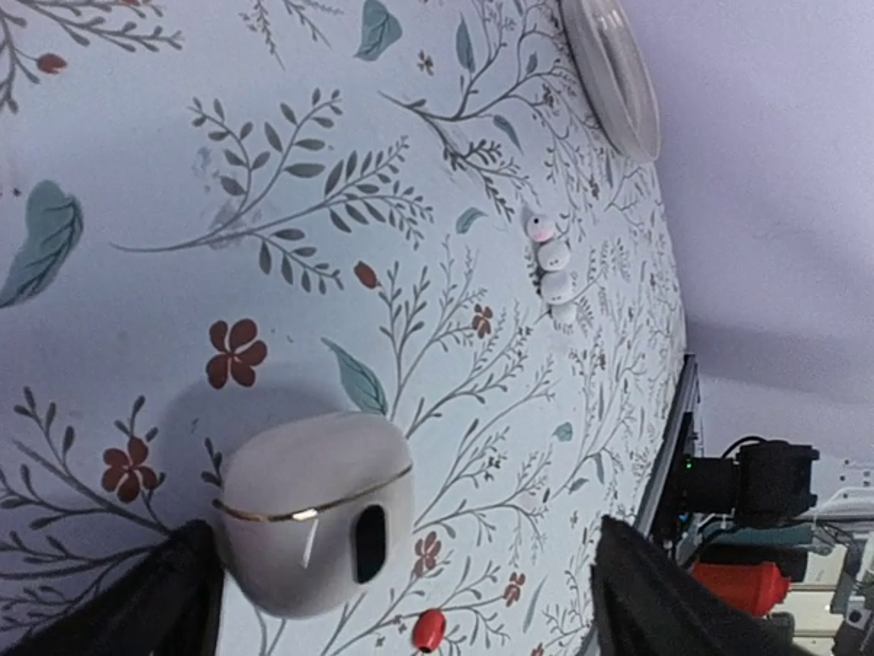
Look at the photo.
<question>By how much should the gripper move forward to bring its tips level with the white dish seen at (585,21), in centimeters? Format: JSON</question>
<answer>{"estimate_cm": 28.9}</answer>
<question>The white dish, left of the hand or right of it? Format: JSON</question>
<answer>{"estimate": "right"}</answer>
